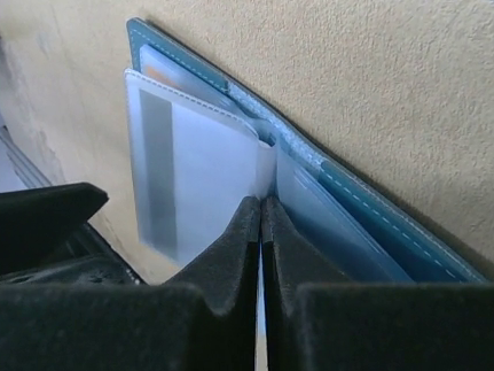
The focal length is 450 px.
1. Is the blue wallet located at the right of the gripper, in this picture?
Yes
